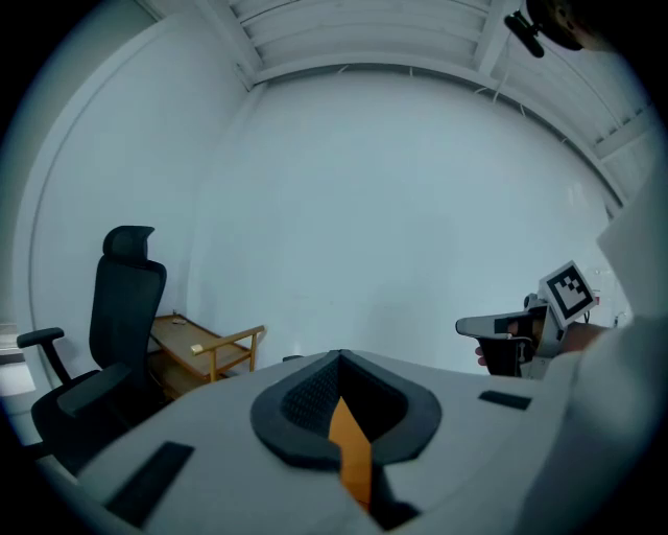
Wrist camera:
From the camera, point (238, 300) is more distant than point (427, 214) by 10.6 centimetres.
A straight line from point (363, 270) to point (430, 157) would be 69.2 centimetres long.
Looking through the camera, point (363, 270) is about 66.4 centimetres away.
